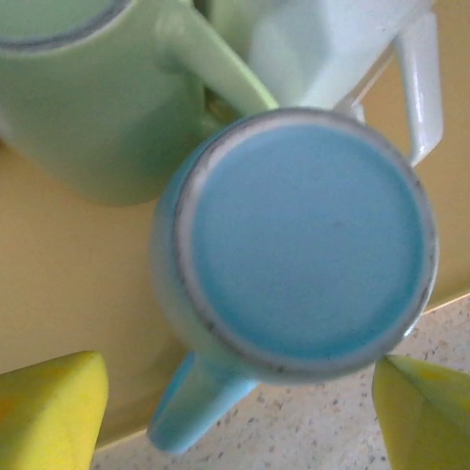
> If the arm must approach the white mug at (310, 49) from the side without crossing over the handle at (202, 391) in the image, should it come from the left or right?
Right.
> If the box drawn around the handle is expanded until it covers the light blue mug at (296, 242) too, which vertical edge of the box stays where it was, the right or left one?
Left.
